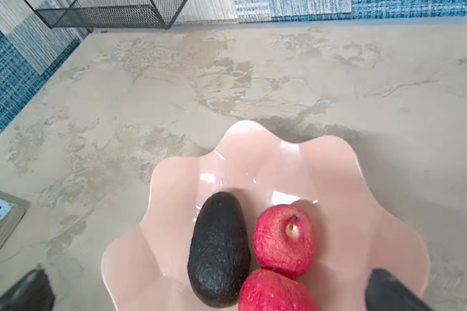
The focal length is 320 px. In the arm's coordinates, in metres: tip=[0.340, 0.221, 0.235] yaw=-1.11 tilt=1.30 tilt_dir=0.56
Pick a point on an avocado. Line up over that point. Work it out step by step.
Avocado: pixel (218, 256)
Spot straight below the gripper: below the image
Error right in the image ≈ -0.048 m
Error up in the image ≈ 0.083 m
Image right, in the arm's axes = (cos(yaw), sin(yaw)) = (cos(-1.11), sin(-1.11)) = (0.445, -0.896)
Image up, in the arm's axes = (-sin(yaw), cos(yaw)) = (0.896, 0.445)
Move = error right × image right + error up × image up = -0.048 × (0.445, -0.896) + 0.083 × (0.896, 0.445) = (0.053, 0.080) m
Target = tip + move = (0.340, 0.221) + (0.053, 0.080) = (0.393, 0.301) m
Distance to move = √(0.053² + 0.080²) = 0.096 m
Already lined up (within 0.02 m)? 0.096 ≥ 0.02, so no
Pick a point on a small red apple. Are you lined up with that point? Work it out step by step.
Small red apple: pixel (285, 234)
Spot straight below the gripper: below the image
Error right in the image ≈ 0.009 m
Error up in the image ≈ 0.090 m
Image right, in the arm's axes = (cos(yaw), sin(yaw)) = (cos(-1.11), sin(-1.11)) = (0.445, -0.896)
Image up, in the arm's axes = (-sin(yaw), cos(yaw)) = (0.896, 0.445)
Move = error right × image right + error up × image up = 0.009 × (0.445, -0.896) + 0.090 × (0.896, 0.445) = (0.085, 0.032) m
Target = tip + move = (0.340, 0.221) + (0.085, 0.032) = (0.425, 0.253) m
Distance to move = √(0.085² + 0.032²) = 0.091 m
Lined up (within 0.02 m)? 0.091 ≥ 0.02, so no
